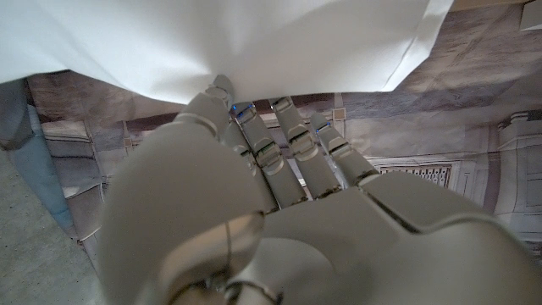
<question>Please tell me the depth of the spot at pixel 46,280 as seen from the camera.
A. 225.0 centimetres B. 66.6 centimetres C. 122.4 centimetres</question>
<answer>B</answer>
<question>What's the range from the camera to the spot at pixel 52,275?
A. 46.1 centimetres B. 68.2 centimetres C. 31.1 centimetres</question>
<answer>B</answer>
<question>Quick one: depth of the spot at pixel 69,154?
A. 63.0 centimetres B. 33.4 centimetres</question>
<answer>A</answer>
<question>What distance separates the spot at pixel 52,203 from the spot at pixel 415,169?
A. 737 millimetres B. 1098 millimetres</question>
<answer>B</answer>
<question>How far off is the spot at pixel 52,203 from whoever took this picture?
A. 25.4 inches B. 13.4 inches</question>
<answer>A</answer>
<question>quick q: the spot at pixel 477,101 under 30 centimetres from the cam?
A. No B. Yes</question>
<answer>A</answer>
